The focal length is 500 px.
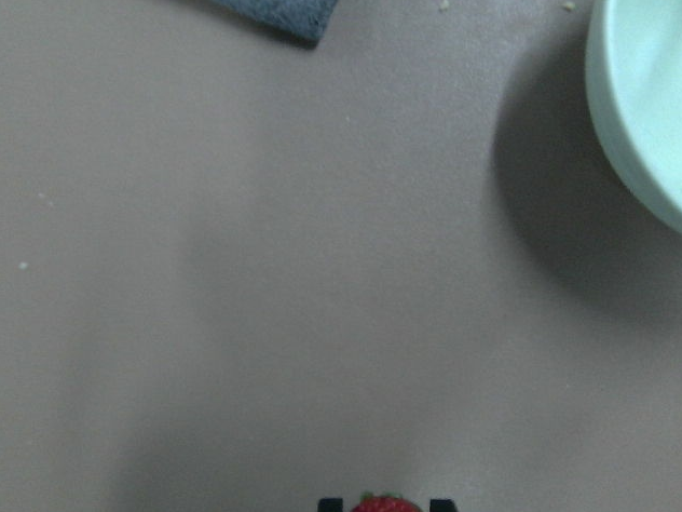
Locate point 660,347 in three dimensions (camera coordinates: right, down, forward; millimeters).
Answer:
(122, 35, 189)

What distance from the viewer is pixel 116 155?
19.9cm

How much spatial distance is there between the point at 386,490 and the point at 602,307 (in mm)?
110

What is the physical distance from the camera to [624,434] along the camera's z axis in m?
0.191

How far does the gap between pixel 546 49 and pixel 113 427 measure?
0.225 metres

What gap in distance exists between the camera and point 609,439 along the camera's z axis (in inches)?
7.54

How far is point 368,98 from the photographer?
193 mm

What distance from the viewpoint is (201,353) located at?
0.199 metres

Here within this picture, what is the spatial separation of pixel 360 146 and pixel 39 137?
129 millimetres

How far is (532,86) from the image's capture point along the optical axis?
0.189 meters

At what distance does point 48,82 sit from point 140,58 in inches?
1.54

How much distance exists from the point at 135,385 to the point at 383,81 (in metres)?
0.155

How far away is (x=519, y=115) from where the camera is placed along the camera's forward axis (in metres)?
0.190

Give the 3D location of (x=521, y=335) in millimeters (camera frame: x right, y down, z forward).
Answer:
(70, 31, 192)

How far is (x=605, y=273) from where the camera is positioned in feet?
0.623

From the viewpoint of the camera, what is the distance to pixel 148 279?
20.0cm

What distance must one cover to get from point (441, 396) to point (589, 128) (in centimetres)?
11.7

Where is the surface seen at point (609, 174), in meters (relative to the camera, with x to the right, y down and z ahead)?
(0.102, -0.031, 0.189)
